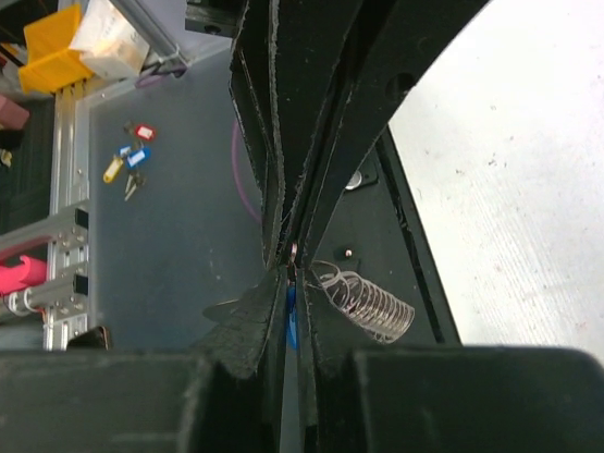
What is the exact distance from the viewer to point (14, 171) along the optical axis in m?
2.151

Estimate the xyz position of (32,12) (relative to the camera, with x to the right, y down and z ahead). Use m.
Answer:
(-0.720, -0.571, 1.118)

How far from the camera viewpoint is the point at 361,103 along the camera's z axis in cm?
11.5

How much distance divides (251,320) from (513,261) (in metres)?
0.489

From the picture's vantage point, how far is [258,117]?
158mm

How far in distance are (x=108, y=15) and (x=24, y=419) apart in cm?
92.6

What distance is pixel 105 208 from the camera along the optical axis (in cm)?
74.1

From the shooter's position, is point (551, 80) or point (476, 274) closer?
point (476, 274)

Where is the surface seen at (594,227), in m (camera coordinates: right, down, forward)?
(0.337, 0.001, 0.491)

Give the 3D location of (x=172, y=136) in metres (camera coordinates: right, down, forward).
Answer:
(-0.226, -0.157, 0.743)

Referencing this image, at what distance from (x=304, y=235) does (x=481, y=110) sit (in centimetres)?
52.4

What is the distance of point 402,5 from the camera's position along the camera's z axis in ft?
0.304

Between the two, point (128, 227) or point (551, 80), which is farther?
point (128, 227)

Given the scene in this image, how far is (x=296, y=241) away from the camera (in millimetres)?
147

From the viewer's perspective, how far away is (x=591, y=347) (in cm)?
45.4

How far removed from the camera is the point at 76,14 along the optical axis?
2.713 feet

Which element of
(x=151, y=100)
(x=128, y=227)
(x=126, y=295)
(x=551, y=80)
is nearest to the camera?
(x=551, y=80)

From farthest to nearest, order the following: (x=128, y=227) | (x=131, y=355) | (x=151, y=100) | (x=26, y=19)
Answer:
(x=26, y=19), (x=151, y=100), (x=128, y=227), (x=131, y=355)

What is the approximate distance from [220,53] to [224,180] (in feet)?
0.852

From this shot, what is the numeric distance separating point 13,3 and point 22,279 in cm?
79.9

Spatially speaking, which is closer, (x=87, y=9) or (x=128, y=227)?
(x=128, y=227)

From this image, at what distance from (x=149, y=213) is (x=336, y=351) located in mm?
680

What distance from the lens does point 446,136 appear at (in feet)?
1.918
